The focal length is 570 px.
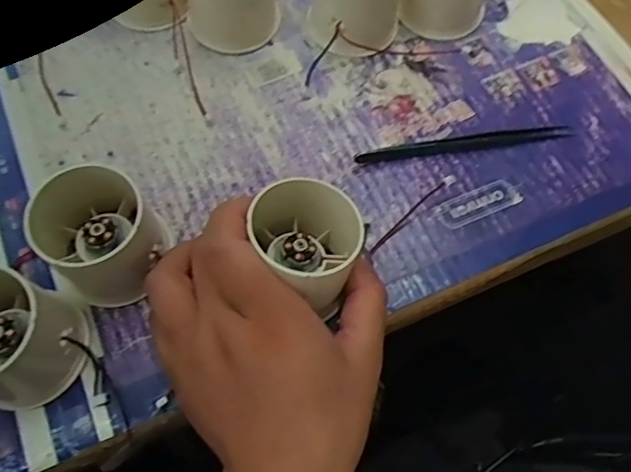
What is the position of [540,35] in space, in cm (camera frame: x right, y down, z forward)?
(14.3, -12.7, 36.3)

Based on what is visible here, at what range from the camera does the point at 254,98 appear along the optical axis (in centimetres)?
33.8

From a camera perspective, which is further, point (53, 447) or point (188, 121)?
point (188, 121)

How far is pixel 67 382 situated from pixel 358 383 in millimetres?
132

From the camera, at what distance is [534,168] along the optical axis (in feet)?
1.05

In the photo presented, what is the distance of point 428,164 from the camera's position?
1.050ft

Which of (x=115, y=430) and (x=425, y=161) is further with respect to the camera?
(x=425, y=161)

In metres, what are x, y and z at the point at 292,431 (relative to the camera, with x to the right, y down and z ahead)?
(-0.009, 0.076, 0.222)

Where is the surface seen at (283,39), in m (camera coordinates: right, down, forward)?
(-0.020, -0.123, 0.357)

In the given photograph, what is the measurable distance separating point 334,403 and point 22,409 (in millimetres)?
146

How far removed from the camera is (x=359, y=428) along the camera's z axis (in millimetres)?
242

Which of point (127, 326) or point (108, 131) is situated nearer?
point (127, 326)

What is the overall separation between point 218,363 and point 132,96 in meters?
0.18

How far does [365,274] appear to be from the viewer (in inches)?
10.57

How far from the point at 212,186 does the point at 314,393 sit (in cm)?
13.6

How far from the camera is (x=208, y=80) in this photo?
0.34 meters

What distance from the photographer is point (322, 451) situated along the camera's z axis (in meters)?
0.23

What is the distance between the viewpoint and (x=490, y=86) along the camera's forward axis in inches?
13.60

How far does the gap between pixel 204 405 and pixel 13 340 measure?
0.283 ft

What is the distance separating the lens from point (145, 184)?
0.31 m

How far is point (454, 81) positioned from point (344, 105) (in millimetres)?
70
